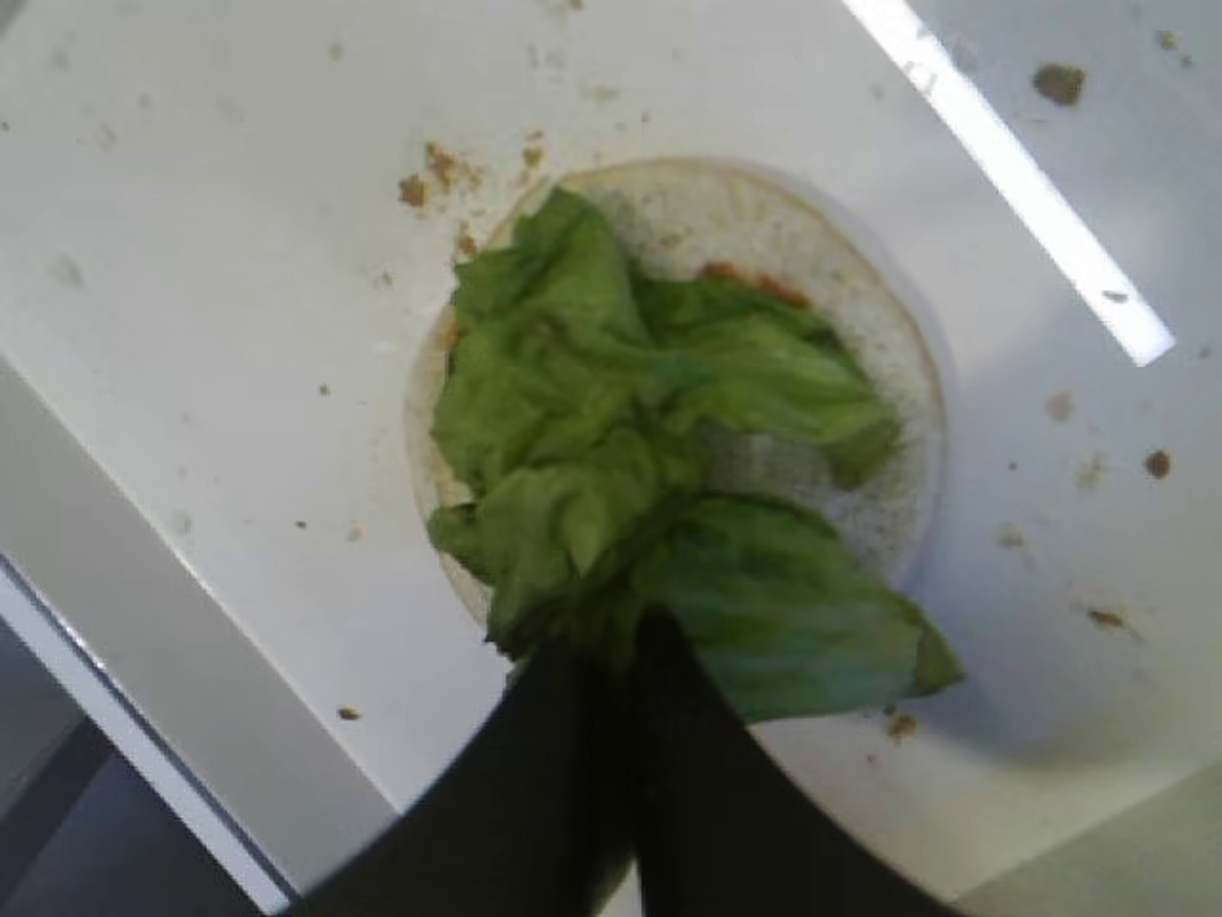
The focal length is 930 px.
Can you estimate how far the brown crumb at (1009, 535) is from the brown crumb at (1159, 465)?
Approximately 2.5 cm
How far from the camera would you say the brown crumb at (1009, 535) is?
Approximately 15.7 cm
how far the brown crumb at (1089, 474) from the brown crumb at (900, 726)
Approximately 5.5 cm
